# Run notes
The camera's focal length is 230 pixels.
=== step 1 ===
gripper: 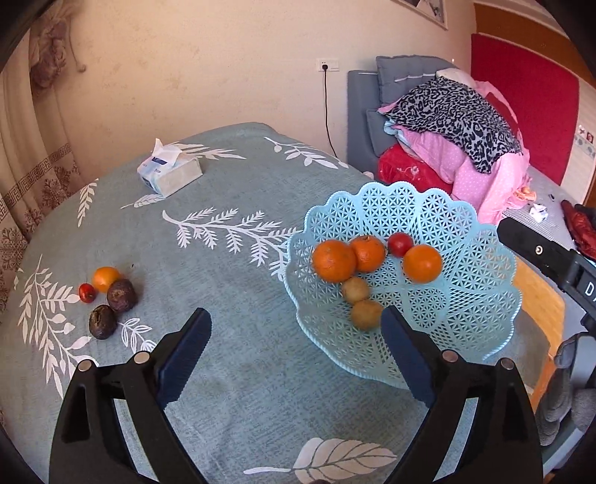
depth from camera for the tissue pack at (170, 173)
Roughly 13.6 inches
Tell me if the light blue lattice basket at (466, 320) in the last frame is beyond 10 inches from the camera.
No
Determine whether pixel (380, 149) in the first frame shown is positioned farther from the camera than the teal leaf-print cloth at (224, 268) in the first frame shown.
Yes
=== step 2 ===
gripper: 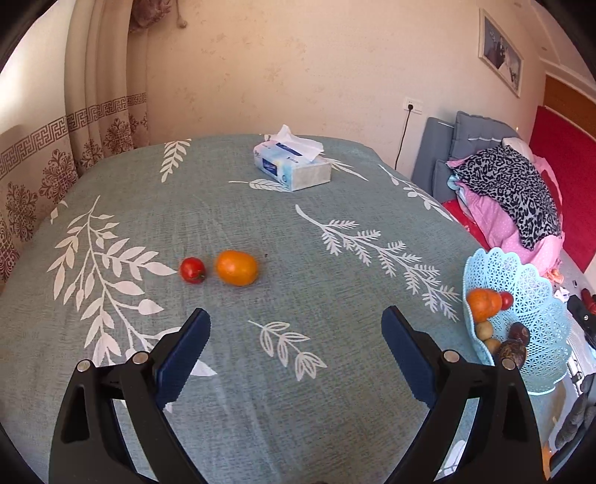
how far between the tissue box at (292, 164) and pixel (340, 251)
Roughly 6.6 inches
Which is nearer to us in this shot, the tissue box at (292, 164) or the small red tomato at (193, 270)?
The small red tomato
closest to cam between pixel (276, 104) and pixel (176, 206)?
Pixel (176, 206)
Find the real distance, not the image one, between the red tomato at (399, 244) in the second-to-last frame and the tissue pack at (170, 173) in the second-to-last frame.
Roughly 14.6 inches
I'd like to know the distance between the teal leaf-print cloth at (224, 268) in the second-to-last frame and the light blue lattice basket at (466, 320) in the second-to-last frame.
Roughly 10.0 inches
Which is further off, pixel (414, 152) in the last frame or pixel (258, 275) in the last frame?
Pixel (414, 152) in the last frame
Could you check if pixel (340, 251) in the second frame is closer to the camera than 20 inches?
Yes
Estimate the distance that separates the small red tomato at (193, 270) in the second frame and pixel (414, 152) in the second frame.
Roughly 68.8 inches
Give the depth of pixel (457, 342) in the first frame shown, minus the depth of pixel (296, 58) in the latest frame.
-28.8 inches
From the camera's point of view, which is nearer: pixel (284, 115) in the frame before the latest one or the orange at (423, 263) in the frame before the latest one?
The orange at (423, 263) in the frame before the latest one
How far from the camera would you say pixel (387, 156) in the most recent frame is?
Roughly 56.0 inches
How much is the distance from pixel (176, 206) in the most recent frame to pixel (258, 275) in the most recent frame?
Roughly 7.2 inches
